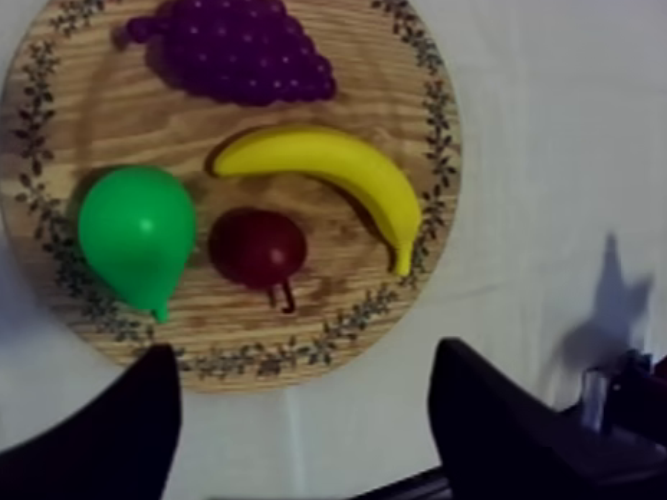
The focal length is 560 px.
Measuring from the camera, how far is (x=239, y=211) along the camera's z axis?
1.196 feet

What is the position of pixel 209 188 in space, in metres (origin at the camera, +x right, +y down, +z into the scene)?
(-0.081, -0.040, 0.355)

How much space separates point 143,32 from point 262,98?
0.279 feet

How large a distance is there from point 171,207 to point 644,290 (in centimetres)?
53.5

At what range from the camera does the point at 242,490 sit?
0.38 meters

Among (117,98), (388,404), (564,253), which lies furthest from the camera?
(564,253)

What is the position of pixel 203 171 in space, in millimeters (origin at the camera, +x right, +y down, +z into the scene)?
(-84, -51, 352)

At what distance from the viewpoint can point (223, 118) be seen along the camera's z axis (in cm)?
35.5

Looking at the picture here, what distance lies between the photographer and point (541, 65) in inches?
19.07

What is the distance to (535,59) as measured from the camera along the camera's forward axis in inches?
18.93

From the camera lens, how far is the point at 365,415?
1.389 feet

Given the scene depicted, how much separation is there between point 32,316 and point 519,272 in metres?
0.39

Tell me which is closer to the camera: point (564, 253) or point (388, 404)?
point (388, 404)

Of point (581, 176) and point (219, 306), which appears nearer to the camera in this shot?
point (219, 306)

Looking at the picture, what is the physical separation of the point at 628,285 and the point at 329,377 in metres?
0.37

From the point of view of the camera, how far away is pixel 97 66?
318mm

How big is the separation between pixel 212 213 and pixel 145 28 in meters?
0.13

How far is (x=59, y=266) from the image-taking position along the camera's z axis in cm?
31.6

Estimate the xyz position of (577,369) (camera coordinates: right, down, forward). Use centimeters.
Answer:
(25.5, 12.3, 53.0)

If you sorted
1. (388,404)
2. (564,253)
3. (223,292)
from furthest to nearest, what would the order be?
(564,253) > (388,404) > (223,292)

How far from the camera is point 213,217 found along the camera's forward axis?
35.8 cm

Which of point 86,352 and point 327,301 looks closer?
point 86,352

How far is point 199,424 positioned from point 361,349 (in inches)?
5.09
